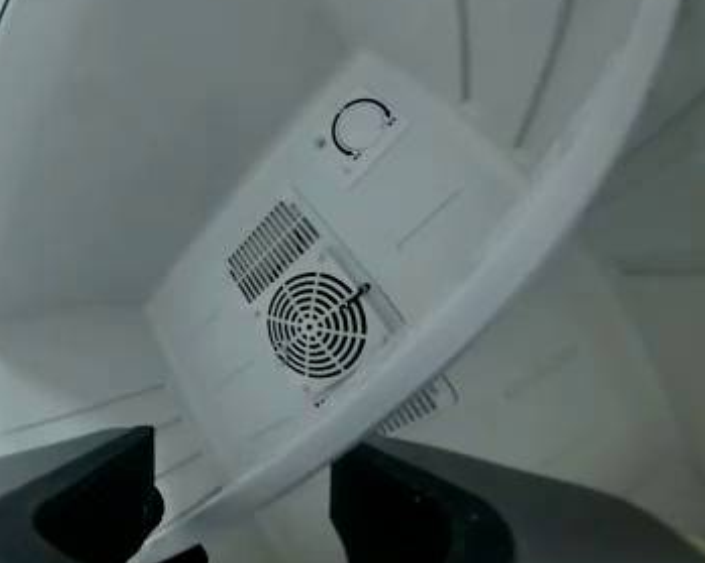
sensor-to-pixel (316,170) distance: 22.7 cm.
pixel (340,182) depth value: 23.0 cm.
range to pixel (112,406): 20.1 cm.
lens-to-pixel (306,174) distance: 22.7 cm.
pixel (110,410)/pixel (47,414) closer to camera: Pixel (47,414).
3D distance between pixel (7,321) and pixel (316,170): 29.8 cm.
